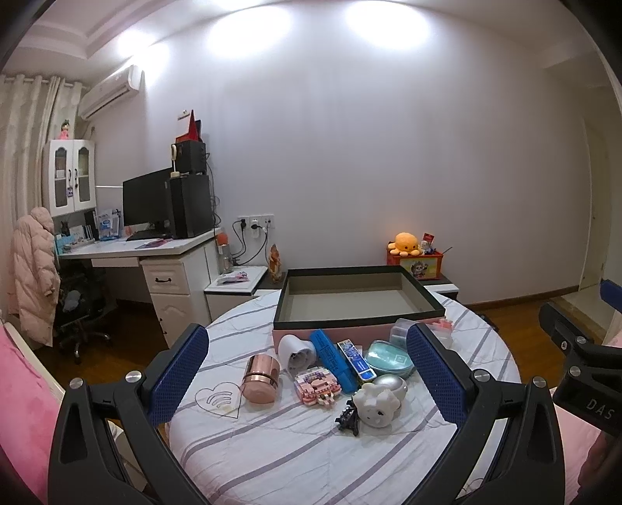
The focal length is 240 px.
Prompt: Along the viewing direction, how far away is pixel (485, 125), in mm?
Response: Pixel (485, 125) is at a depth of 1195 mm.

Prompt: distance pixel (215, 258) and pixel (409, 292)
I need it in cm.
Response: From pixel (215, 258) to pixel (409, 292) it is 125.7 cm.

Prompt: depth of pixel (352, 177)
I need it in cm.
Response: Looking through the camera, pixel (352, 177) is about 142.3 cm away.

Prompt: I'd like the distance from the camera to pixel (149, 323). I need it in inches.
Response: Relative to the camera, pixel (149, 323) sits at a depth of 65.1 in.

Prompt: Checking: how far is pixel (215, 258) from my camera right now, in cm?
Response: From the lens, pixel (215, 258) is about 145.6 cm away.

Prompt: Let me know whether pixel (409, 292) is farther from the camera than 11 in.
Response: yep

